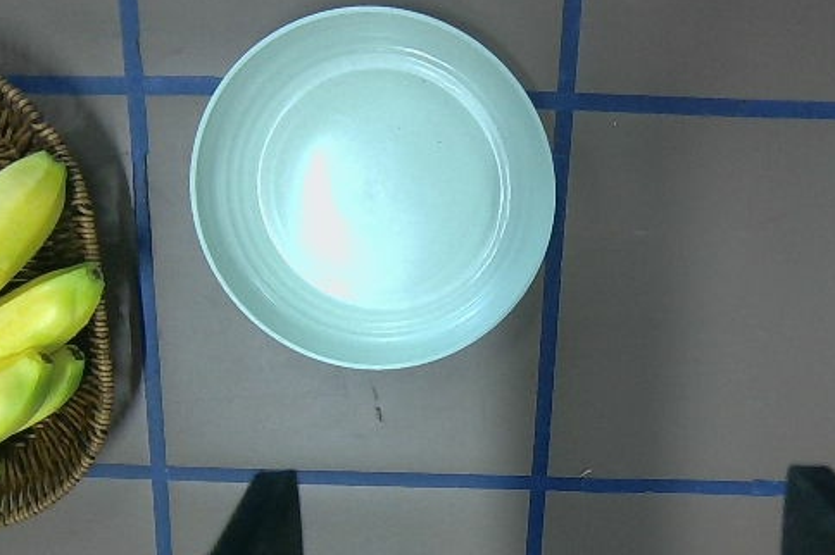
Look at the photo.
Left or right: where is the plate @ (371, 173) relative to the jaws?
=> Left
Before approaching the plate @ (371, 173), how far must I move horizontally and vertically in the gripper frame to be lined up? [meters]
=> 0.081 m to the left; 0.042 m up
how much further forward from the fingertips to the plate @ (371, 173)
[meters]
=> 0.307 m
